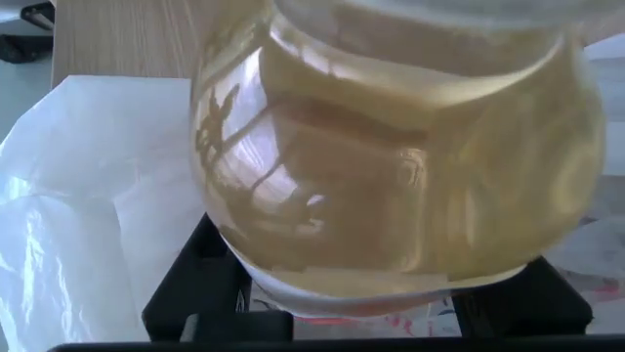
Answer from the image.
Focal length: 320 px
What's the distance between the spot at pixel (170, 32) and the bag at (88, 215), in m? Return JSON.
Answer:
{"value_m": 0.276}
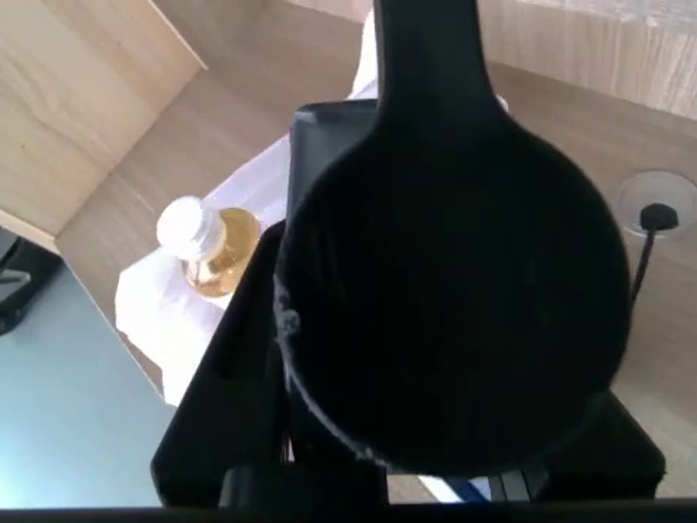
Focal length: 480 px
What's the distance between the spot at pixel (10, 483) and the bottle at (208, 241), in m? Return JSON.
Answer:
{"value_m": 1.541}
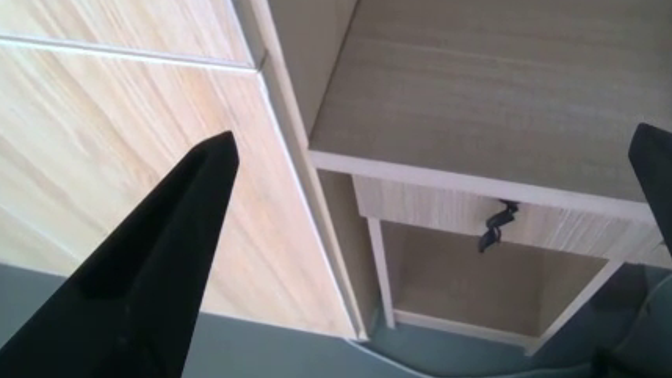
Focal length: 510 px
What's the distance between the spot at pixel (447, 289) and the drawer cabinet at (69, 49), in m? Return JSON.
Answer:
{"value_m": 0.767}
